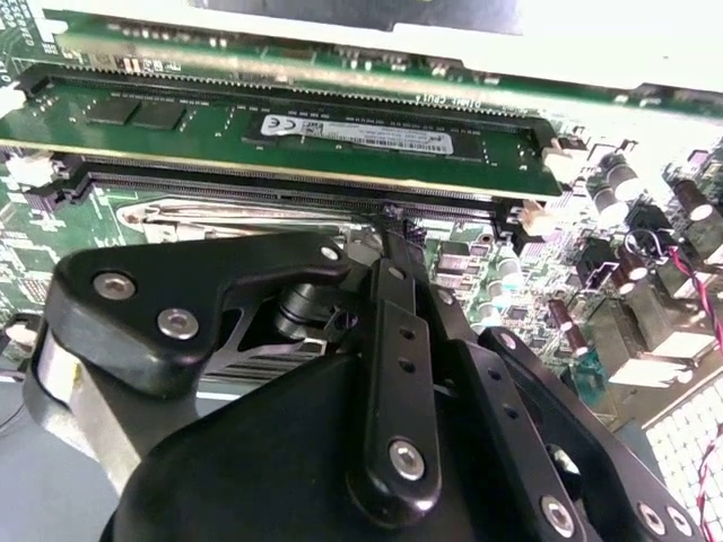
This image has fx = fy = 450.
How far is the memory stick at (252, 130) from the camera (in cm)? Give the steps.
Actual span ≈ 13.0 cm
Endpoints: (23, 104), (544, 163)
Span in pixels = √((544 - 23)² + (163 - 104)²) = 524 px
Distance = focal length · actual span / span in pixels = 450 · 13.0 / 524 = 11.2 cm
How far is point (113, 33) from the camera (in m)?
0.112
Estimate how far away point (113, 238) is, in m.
0.167
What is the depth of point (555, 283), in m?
0.177
